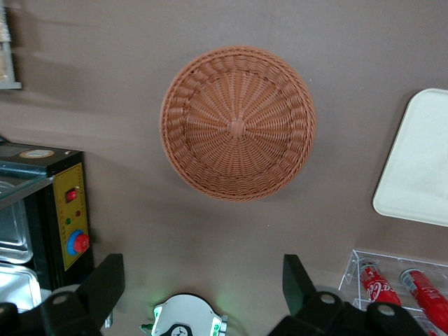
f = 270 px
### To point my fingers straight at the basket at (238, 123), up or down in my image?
up

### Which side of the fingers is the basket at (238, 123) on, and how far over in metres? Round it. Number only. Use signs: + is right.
0.04

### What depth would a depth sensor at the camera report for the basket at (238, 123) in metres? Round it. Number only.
0.55

